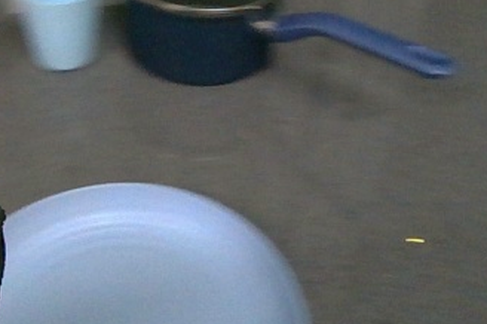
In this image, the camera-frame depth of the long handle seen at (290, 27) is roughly 20.5 inches.
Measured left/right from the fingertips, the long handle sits 2.9 inches right.
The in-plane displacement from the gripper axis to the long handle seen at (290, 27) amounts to 2.9 inches right and 5.3 inches down.
